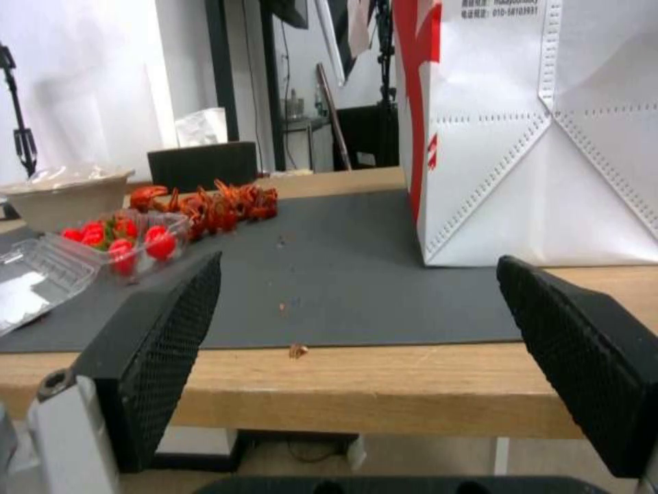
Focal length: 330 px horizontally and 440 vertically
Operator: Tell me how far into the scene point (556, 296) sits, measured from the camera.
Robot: Roughly 9.3 centimetres.
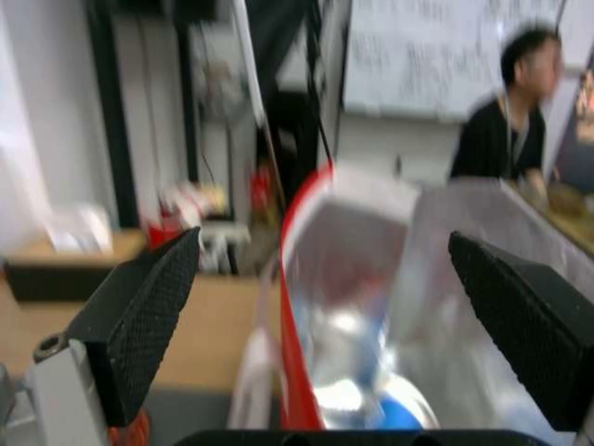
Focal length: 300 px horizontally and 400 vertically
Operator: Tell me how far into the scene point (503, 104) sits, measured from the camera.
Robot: Roughly 144.9 centimetres.
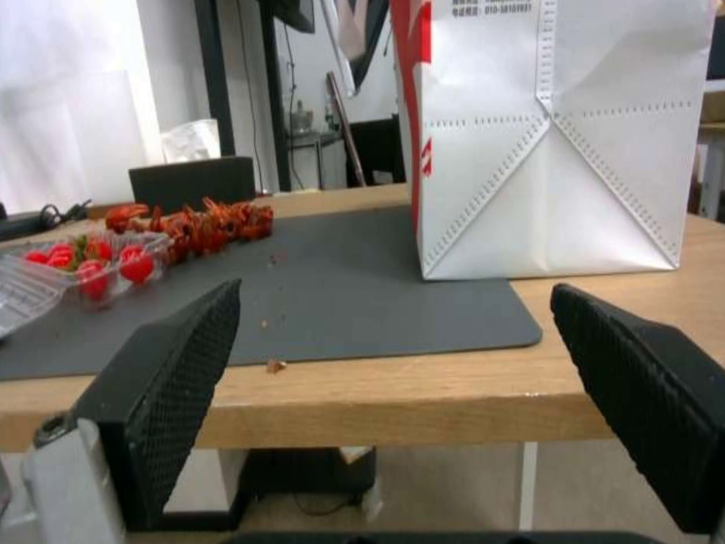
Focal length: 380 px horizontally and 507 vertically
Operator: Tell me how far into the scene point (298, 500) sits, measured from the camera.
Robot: Roughly 121.5 centimetres.
